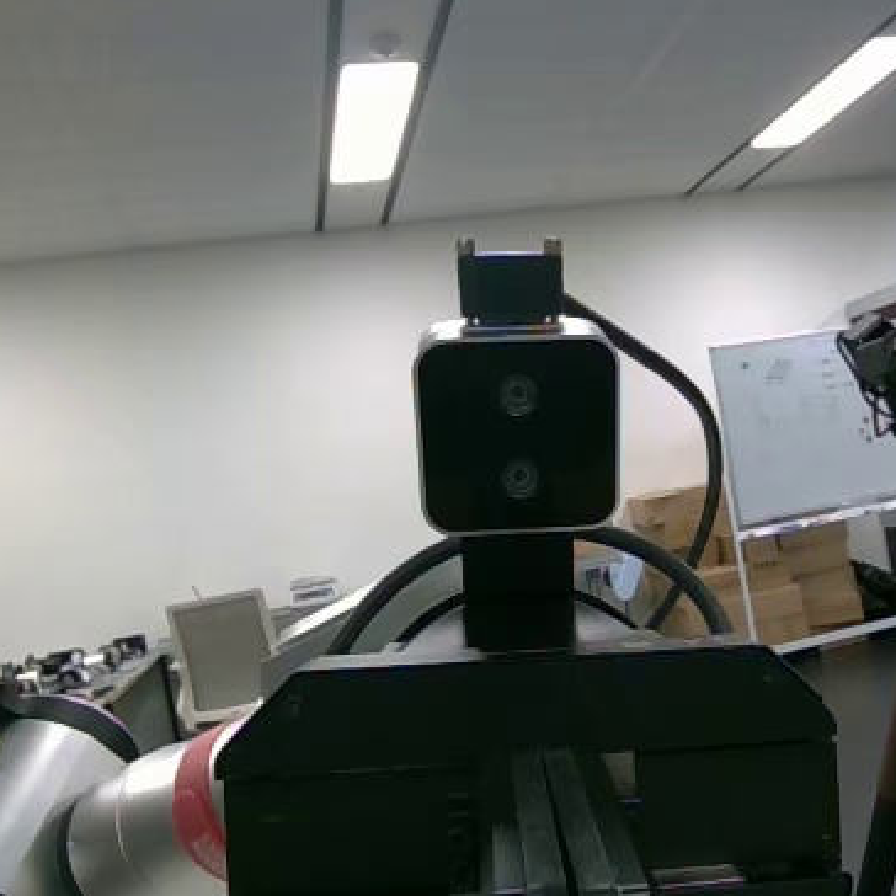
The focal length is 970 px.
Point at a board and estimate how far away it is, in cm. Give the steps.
Location: (793, 427)
Edge pixels: (796, 335), (827, 509)
Apparent span = sqrt((827 - 796)^2 + (509 - 335)^2) = 177 px
Real span ≈ 89.1 cm
Distance from the camera = focal length * real span / apparent span = 970 * 89.1 / 177 = 488.3 cm
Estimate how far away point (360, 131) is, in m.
4.079
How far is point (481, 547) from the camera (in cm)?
21.6
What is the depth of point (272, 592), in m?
4.810
